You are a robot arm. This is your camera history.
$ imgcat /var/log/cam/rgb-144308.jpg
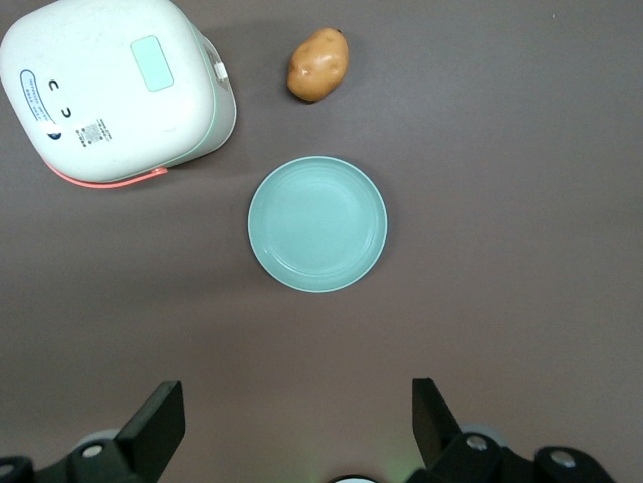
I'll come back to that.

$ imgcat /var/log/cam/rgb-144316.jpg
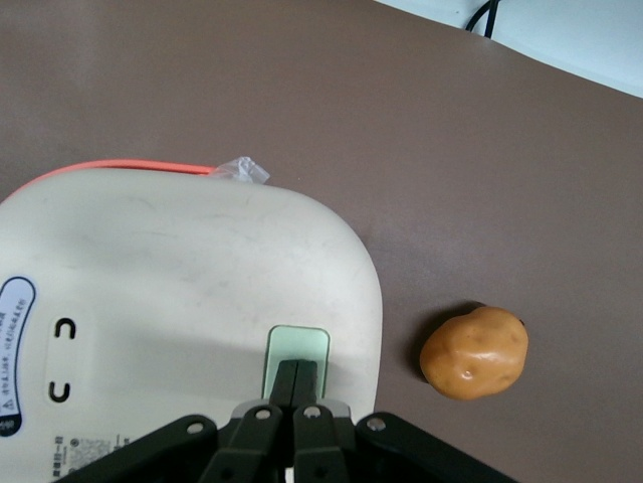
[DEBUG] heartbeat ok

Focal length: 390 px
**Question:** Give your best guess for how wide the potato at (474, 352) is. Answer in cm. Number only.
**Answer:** 9.0

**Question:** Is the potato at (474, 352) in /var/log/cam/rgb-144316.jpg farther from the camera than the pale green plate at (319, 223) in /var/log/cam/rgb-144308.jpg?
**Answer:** No

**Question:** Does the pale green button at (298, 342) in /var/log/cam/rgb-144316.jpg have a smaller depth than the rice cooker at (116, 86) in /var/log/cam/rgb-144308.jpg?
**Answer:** Yes

